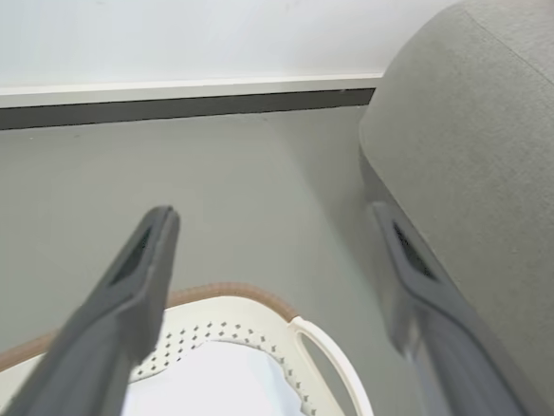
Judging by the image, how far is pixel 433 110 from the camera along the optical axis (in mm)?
514

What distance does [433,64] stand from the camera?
511mm

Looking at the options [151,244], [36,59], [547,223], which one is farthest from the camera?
[36,59]

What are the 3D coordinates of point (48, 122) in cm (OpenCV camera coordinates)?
(-33.9, -12.6, 66.7)

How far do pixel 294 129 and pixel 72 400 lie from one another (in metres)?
0.774

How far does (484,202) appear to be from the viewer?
1.543ft

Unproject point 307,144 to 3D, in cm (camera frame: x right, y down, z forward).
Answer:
(5.3, -11.0, 79.7)

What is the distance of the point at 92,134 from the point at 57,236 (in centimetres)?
19.1

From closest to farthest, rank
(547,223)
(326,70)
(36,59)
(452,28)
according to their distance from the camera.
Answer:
(547,223) → (452,28) → (36,59) → (326,70)

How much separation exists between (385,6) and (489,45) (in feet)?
1.081

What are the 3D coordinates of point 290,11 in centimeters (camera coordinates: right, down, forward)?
(2.1, -30.0, 68.9)

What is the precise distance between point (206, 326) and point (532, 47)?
1.359ft

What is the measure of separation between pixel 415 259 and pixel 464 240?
44.9cm

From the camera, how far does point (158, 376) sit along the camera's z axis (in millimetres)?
439

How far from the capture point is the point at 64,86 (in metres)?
0.633

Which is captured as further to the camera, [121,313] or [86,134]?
[86,134]

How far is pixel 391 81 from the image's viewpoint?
573 mm

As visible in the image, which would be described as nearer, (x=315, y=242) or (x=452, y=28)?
(x=452, y=28)

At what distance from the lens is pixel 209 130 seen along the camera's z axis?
2.486 ft

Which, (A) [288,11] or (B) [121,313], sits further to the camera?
(A) [288,11]

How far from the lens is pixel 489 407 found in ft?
0.207

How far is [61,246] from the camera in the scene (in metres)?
0.554

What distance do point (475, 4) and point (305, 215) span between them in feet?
1.150
